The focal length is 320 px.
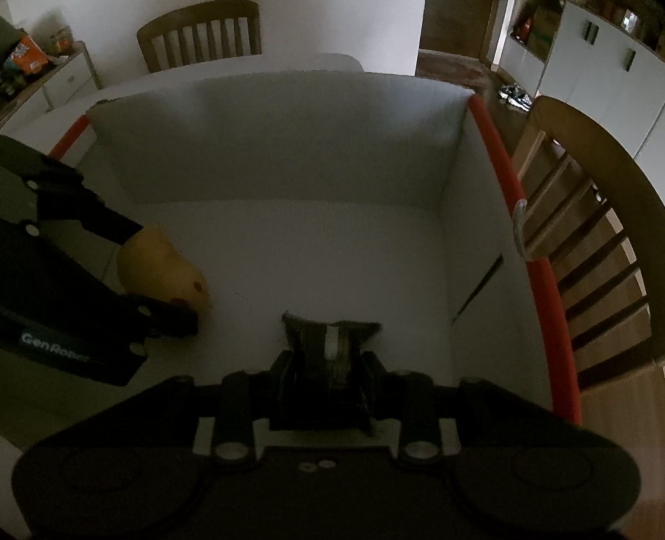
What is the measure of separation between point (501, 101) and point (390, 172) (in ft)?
7.726

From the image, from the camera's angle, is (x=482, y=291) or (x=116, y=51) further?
(x=116, y=51)

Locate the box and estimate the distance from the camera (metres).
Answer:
(291,131), 0.198 metres

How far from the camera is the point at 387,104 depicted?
176mm

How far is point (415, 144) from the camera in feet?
0.645

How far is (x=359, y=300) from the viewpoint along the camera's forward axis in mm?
206

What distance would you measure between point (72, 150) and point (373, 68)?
3.833 feet

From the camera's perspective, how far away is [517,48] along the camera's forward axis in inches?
70.31

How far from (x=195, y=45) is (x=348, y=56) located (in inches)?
33.06

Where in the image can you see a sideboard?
(54, 79)

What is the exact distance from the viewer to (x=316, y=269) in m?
0.219

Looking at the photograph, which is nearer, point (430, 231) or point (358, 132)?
point (358, 132)

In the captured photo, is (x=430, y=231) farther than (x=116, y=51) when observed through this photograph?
No

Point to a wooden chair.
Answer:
[602, 230]

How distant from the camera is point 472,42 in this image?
2128mm

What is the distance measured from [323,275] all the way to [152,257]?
0.111 metres

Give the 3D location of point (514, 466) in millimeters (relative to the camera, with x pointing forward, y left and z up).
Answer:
(43, -33, -35)

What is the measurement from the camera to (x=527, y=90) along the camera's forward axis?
6.078 ft

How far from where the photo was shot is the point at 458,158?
188 millimetres

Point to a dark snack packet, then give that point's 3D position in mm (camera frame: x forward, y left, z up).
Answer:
(330,347), at (142, 1, -35)

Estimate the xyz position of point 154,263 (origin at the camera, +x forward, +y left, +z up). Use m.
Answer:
(0.165, 0.102, 0.005)
